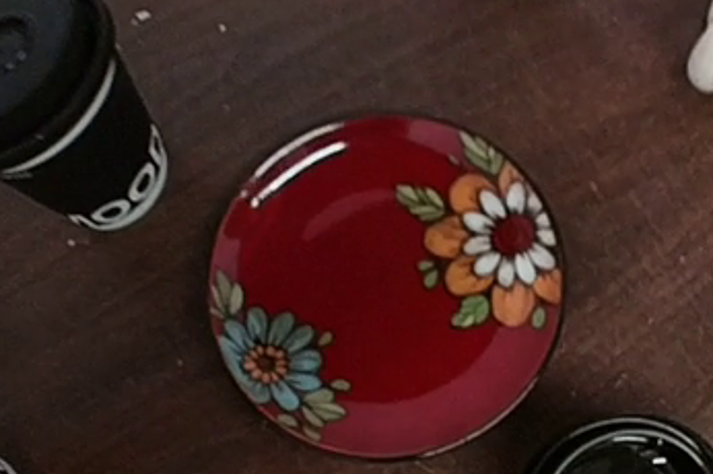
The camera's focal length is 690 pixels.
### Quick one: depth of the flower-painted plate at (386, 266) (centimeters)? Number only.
31.1

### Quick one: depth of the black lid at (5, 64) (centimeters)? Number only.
21.7

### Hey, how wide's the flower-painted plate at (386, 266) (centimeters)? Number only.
15.5

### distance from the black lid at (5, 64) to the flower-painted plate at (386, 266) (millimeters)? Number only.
184

